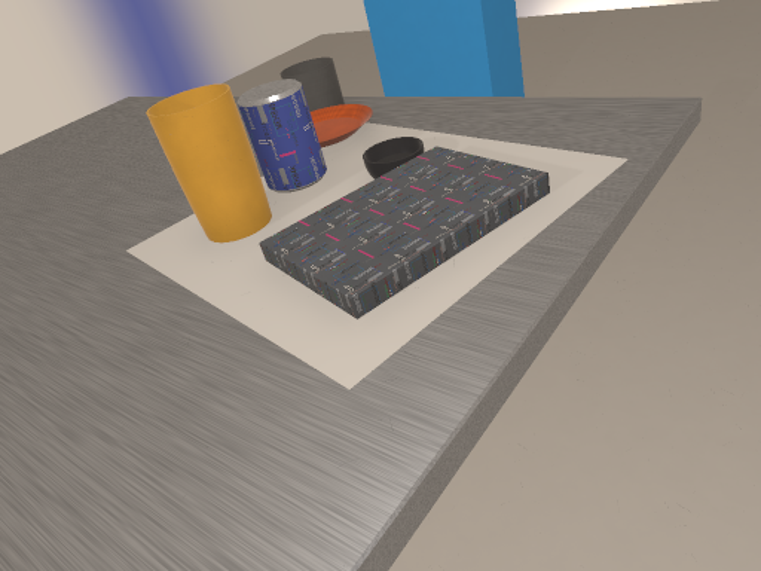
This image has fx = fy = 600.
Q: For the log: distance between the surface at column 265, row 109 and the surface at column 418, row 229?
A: 0.244 m
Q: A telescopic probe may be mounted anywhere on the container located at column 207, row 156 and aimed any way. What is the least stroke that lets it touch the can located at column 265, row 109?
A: 0.028 m
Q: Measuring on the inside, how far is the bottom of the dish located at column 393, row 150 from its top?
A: 0.018 m
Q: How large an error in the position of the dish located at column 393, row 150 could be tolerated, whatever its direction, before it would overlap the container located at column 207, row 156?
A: 0.114 m
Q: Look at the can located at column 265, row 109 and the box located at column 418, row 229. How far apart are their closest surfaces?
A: 0.101 m
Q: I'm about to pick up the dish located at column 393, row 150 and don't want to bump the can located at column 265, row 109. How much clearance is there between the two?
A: 0.053 m
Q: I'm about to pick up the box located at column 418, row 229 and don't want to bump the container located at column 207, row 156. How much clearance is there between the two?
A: 0.064 m
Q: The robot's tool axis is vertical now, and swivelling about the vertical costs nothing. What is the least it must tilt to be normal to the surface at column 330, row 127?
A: 1°
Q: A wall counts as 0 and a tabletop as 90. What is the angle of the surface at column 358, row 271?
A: 90°
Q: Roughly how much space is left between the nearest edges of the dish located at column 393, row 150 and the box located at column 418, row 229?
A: 0.005 m
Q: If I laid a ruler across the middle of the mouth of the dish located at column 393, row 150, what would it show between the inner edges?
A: 0.065 m
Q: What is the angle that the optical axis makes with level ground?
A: 33°
